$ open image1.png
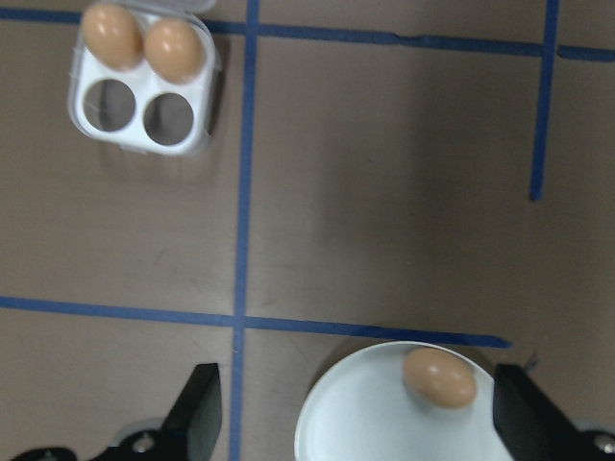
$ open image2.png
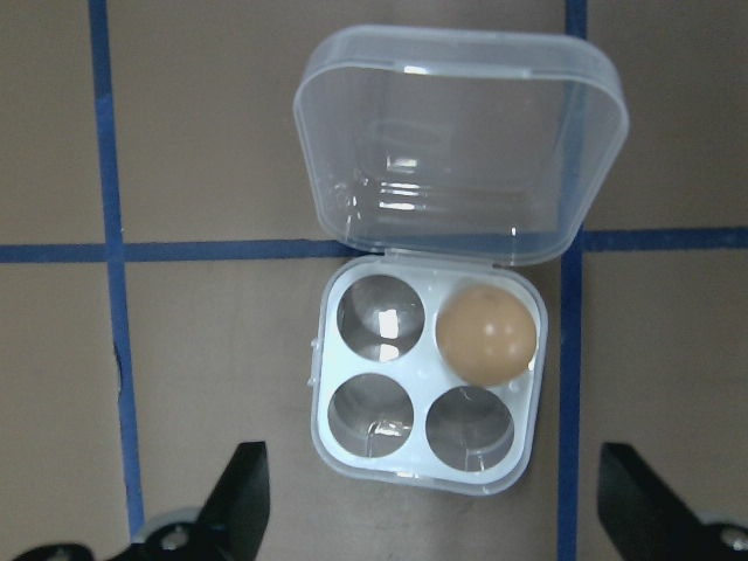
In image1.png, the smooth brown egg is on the right.
